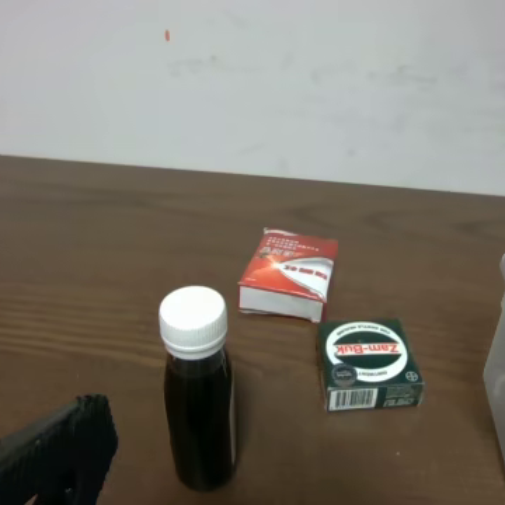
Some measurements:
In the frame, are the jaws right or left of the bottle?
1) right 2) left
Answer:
1
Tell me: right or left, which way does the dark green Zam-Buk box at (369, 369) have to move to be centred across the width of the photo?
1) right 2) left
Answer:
2
